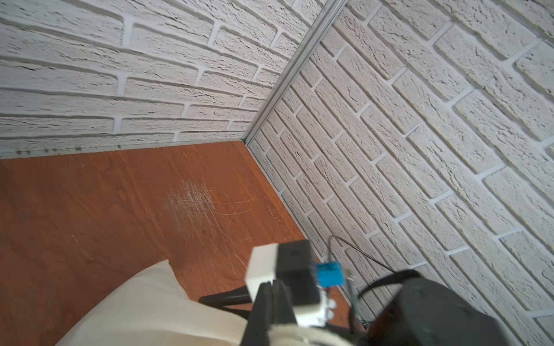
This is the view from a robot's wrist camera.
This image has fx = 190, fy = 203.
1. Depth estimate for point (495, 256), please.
About 41 cm
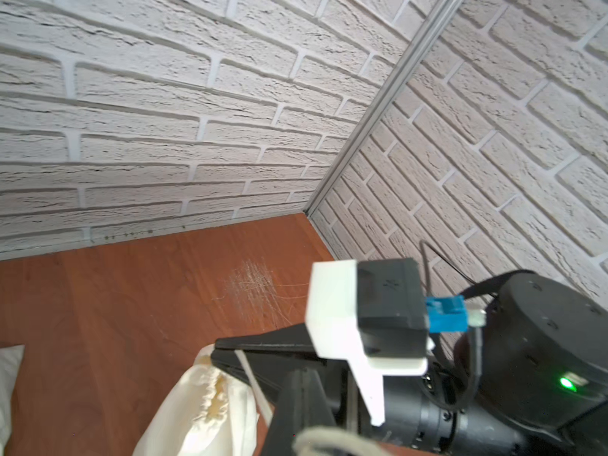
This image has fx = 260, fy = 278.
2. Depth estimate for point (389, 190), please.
About 68 cm
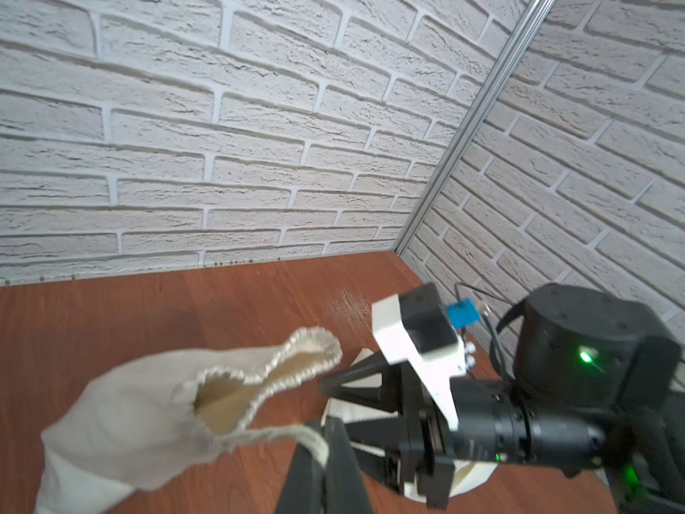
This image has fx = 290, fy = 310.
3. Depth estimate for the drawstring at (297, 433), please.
About 8 cm
